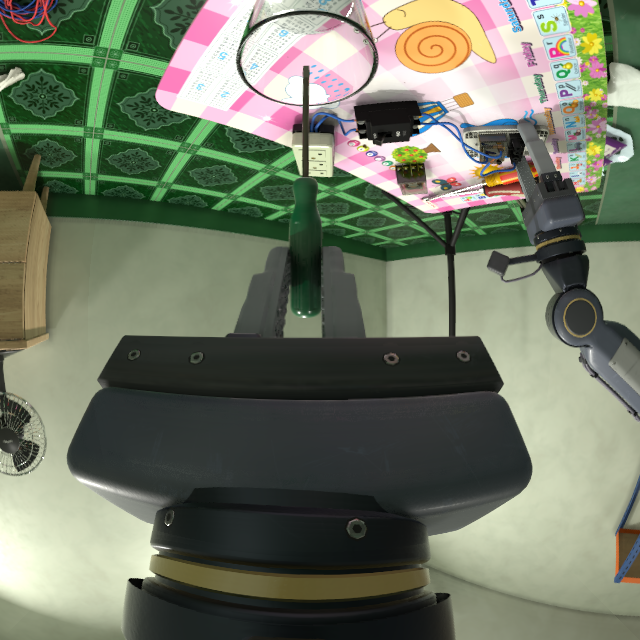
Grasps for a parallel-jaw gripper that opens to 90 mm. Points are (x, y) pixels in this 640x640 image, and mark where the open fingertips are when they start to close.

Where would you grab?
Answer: [[386, 172], [434, 165]]

